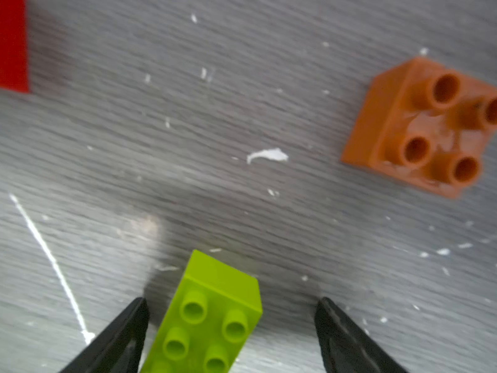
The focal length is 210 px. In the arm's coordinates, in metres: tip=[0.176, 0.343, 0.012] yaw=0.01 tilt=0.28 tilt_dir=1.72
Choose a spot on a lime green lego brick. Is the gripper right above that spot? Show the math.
Lime green lego brick: at (209, 323)
Going straight down, the gripper lands at: (236, 307)
Gap right in the image ≈ -0.009 m
Gap up in the image ≈ 0.009 m, ignoring height (the point only appears below the landing spot because of the viewpoint)
Image right, in the arm's axes = (cos(yaw), sin(yaw)) = (cos(0.01), sin(0.01)) = (1.000, 0.010)
Image up, in the arm's axes = (-sin(yaw), cos(yaw)) = (-0.010, 1.000)
Move = gap right · image right + gap up · image up = -0.009 · (1.000, 0.010) + 0.009 · (-0.010, 1.000) = (-0.009, 0.009) m
Goal = tip + move = (0.176, 0.343) + (-0.009, 0.009) = (0.167, 0.352) m
Distance to move = √((-0.009)² + 0.009²) = 0.013 m
Lined up (within 0.02 m)? 0.013 < 0.02, so yes
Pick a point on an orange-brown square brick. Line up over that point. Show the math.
Orange-brown square brick: at (426, 129)
Going straight down, the gripper lands at: (236, 307)
Gap right in the image ≈ 0.056 m
Gap up in the image ≈ 0.072 m
Image right, in the arm's axes = (cos(yaw), sin(yaw)) = (cos(0.01), sin(0.01)) = (1.000, 0.010)
Image up, in the arm's axes = (-sin(yaw), cos(yaw)) = (-0.010, 1.000)
Move = gap right · image right + gap up · image up = 0.056 · (1.000, 0.010) + 0.072 · (-0.010, 1.000) = (0.055, 0.073) m
Goal = tip + move = (0.176, 0.343) + (0.055, 0.073) = (0.231, 0.416) m
Distance to move = √(0.055² + 0.073²) = 0.091 m
Lined up already (within 0.02 m)? 0.091 ≥ 0.02, so no
